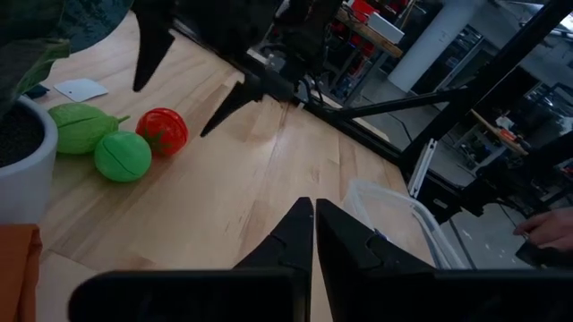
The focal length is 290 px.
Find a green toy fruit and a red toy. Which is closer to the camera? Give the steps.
Green toy fruit: at (122, 155), depth ≈ 26.5 cm
Red toy: at (162, 128), depth ≈ 31.3 cm
Depths: 26.5 < 31.3
Answer: green toy fruit
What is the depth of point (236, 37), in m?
0.26
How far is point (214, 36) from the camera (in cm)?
27.5
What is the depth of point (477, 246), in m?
2.99
